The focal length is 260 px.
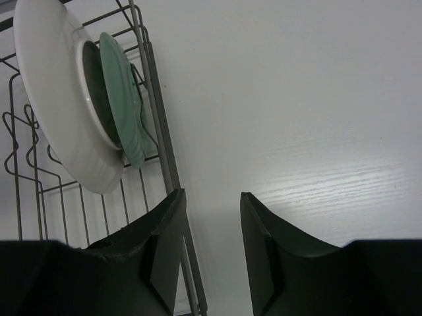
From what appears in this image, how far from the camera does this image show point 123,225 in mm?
347

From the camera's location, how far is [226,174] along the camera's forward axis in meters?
0.331

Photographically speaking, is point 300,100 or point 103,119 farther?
point 300,100

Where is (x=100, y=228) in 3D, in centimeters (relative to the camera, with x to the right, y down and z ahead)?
(-15.7, 9.2, 35.2)

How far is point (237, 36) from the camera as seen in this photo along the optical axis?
1.202ft

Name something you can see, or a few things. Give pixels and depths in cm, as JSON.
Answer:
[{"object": "white plate", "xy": [54, 98], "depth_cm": 19.2}]

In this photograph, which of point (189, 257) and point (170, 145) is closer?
point (189, 257)

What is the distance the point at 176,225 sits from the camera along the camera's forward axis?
121 mm

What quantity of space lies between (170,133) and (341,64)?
240 mm

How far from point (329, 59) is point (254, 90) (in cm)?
10.3

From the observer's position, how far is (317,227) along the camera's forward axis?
29.6 centimetres

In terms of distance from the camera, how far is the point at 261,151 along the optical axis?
32.7 cm

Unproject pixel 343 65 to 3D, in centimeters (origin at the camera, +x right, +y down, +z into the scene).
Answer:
(16.2, -12.2, 32.6)

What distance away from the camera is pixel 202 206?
0.329 metres

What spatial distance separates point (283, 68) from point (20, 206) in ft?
1.414

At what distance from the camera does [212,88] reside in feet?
1.175

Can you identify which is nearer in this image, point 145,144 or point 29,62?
point 29,62

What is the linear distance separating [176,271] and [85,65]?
19.4 centimetres
